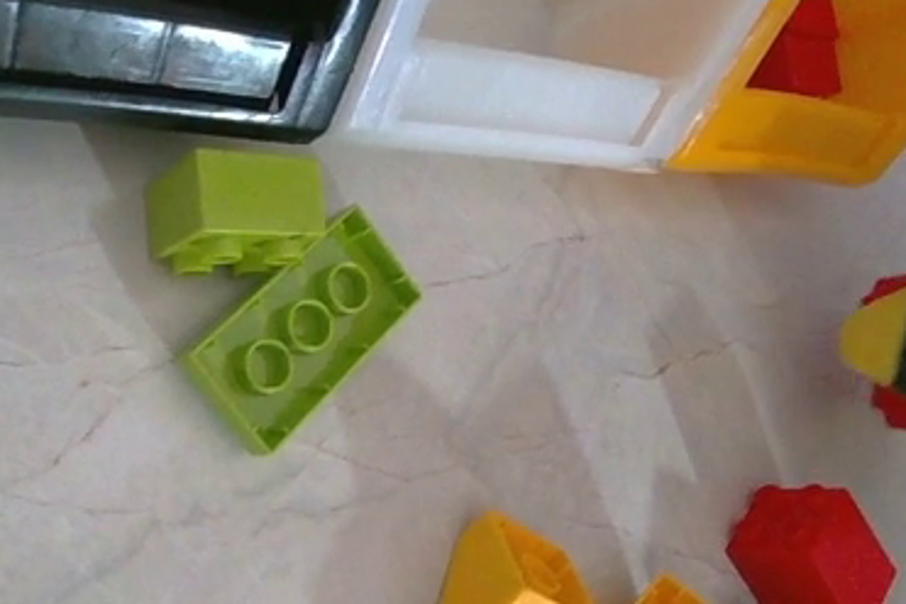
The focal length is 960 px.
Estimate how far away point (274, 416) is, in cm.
23.6
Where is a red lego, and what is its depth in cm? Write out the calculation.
Location: (809, 556)
Endpoints: (752, 595), (867, 522)
Size in pixels = √((867 - 752)² + (595 - 522)²) = 136 px
True size ≈ 4.5 cm
Depth = focal length × true size / size in pixels = 960 × 4.5 / 136 = 31.8 cm
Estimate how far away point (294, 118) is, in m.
0.221
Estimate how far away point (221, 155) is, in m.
0.213
